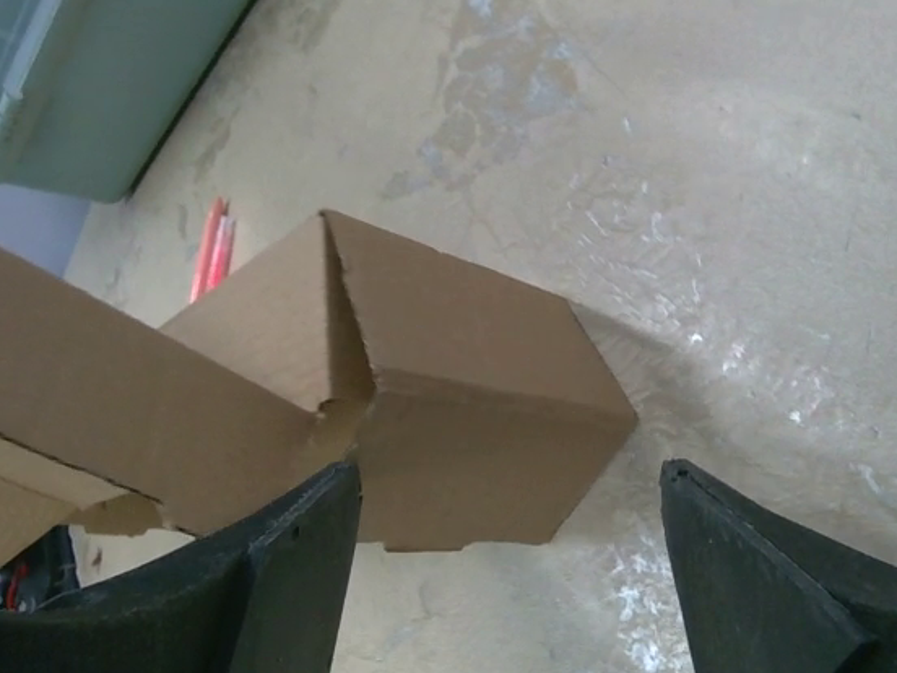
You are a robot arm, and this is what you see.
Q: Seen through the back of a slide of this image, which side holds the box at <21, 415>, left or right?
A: right
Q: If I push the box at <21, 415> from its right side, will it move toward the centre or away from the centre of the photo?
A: away from the centre
